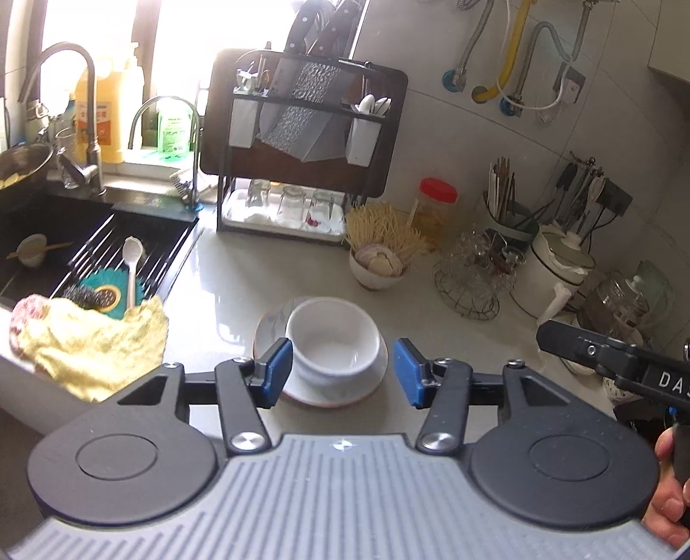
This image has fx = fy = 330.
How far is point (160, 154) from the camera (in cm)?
74.0
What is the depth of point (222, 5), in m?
0.564
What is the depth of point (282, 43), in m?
0.453
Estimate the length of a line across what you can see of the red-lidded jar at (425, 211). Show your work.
Real size: about 8.9 cm
Opposite edges: (412, 206), (447, 219)
Size in the image = sqrt((447 - 412)^2 + (219 - 206)^2) = 37 px
